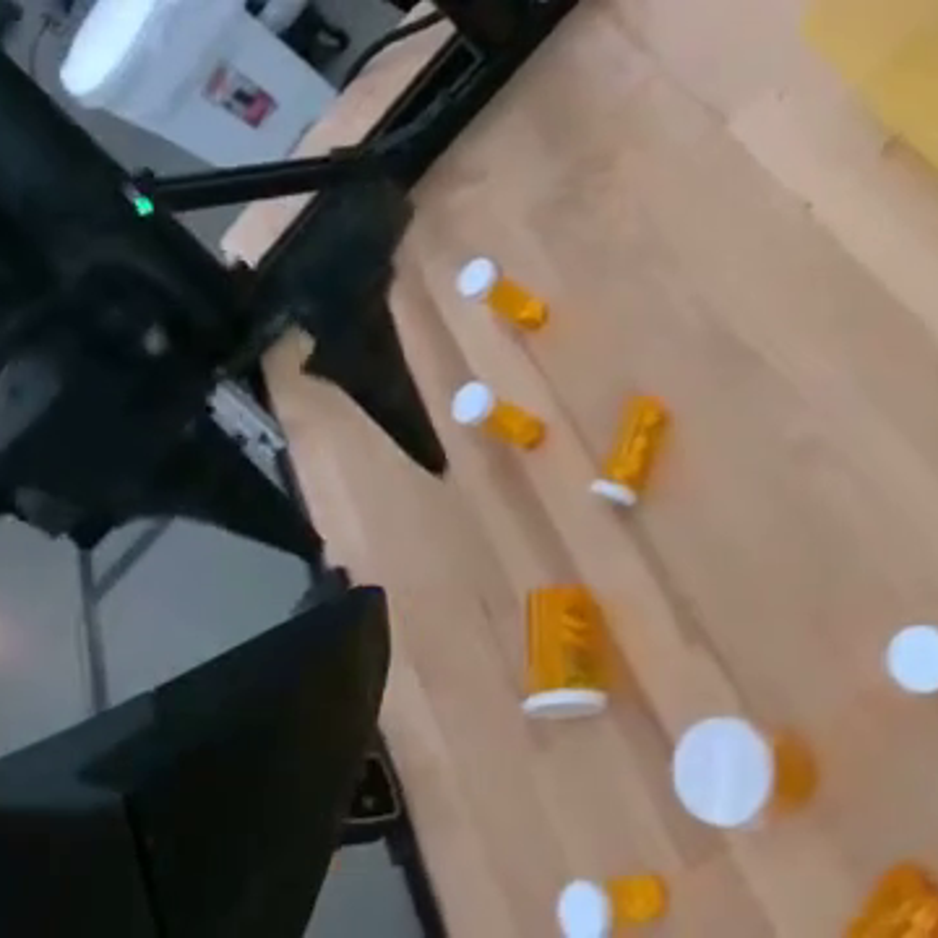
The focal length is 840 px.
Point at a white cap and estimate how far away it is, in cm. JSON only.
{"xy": [723, 756], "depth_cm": 35.6}
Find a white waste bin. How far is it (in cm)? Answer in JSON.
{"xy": [178, 63], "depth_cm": 199.7}
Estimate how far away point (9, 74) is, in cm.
25.3
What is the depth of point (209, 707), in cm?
7.1
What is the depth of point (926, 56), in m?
0.465
